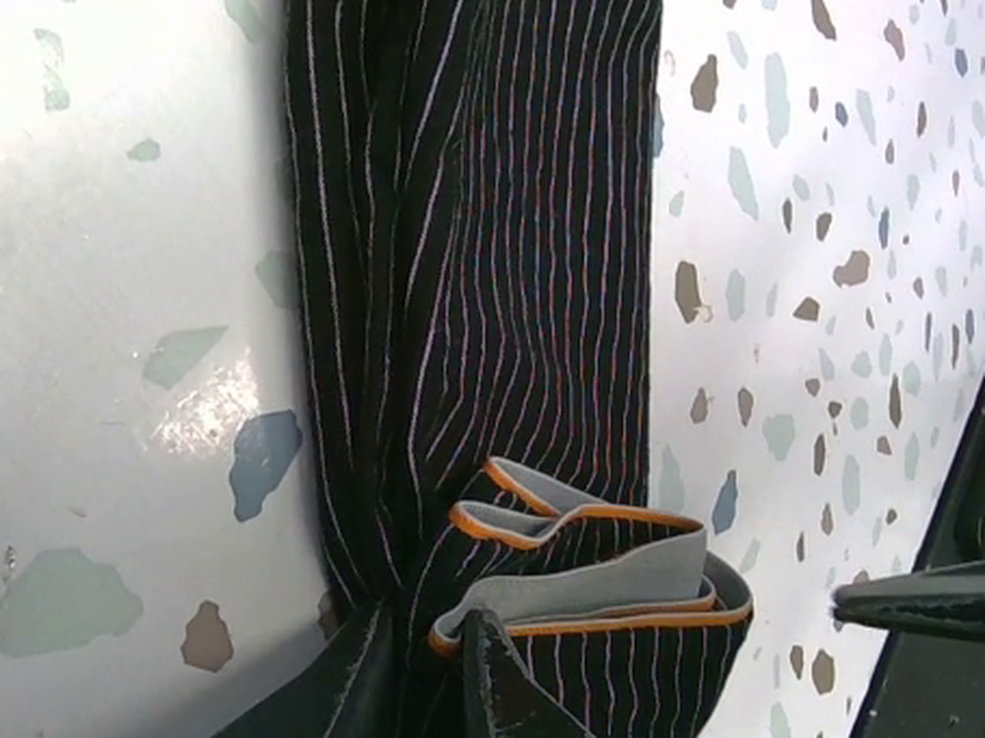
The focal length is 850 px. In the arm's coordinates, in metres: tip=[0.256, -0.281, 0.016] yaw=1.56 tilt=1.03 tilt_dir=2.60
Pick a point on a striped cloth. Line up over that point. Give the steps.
Striped cloth: pixel (468, 100)
Where the gripper would land: (428, 626)
Offset right in the image ~ 0.004 m
Offset up in the image ~ 0.092 m
Image right, in the arm's axes = (cos(yaw), sin(yaw)) = (cos(1.56), sin(1.56)) = (0.011, 1.000)
Image up, in the arm's axes = (-sin(yaw), cos(yaw)) = (-1.000, 0.011)
Move = offset right * image right + offset up * image up = 0.004 * (0.011, 1.000) + 0.092 * (-1.000, 0.011) = (-0.092, 0.005) m
Goal = tip + move = (0.256, -0.281) + (-0.092, 0.005) = (0.164, -0.276) m
Distance to move = sqrt((-0.092)**2 + 0.005**2) = 0.092 m
Lined up before moving (within 0.02 m)? 0.092 >= 0.02, so no
